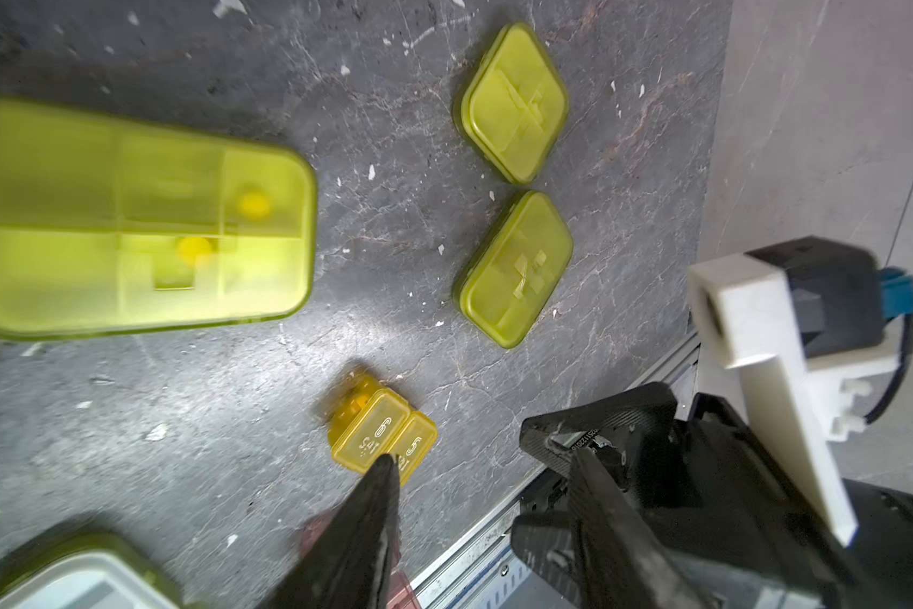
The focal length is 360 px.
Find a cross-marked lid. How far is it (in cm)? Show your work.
Location: (515, 274)
Edges: (480, 327), (556, 210)
Size in the image = sqrt((556 - 480)^2 + (327 - 210)^2) = 140 px
Real size: about 9.5 cm
Depth = focal length * real size / size in the image = 360 * 9.5 / 140 = 24.4 cm
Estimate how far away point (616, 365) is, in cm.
42.1
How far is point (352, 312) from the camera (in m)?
0.199
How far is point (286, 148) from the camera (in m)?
0.146
